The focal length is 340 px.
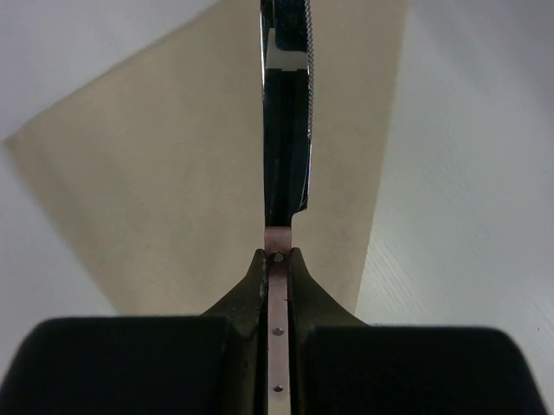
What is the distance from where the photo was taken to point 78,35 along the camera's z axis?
0.973 ft

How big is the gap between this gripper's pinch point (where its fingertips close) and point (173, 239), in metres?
0.187

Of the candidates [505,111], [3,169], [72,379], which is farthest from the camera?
[505,111]

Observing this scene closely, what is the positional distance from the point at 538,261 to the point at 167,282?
14.89 inches

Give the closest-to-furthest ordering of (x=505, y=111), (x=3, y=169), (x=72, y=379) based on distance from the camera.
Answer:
(x=72, y=379), (x=3, y=169), (x=505, y=111)

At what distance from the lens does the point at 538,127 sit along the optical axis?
35.0cm

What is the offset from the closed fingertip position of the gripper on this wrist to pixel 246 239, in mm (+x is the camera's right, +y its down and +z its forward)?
(-31, 9, 167)

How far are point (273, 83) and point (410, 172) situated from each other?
0.249 m

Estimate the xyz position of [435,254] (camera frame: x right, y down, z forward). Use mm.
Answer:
(155, 46, 340)

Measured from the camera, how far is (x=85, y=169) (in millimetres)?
298

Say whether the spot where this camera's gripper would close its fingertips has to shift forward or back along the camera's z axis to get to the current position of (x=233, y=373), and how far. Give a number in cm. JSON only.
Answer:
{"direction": "back", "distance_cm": 10.7}

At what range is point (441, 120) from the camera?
1.107ft

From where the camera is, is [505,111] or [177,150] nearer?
[177,150]

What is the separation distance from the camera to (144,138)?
11.96 inches

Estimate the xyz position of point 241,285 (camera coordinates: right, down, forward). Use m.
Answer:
(-0.012, 0.023, 0.100)

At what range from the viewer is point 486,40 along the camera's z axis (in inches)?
13.43

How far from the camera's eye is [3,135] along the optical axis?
291 mm

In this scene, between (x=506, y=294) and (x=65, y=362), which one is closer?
(x=65, y=362)

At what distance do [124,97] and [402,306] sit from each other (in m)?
0.329

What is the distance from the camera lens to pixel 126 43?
0.301m

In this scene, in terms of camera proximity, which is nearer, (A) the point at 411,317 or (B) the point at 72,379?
(B) the point at 72,379

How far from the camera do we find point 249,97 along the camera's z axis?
0.314 m

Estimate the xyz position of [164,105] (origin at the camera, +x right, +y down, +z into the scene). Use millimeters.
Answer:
(-106, -94, 305)

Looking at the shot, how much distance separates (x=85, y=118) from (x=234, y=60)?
0.468ft

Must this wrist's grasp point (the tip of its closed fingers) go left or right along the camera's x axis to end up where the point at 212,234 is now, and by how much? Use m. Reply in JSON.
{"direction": "left", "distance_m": 0.062}

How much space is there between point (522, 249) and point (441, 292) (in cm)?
10.0

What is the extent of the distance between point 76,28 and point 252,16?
156 mm
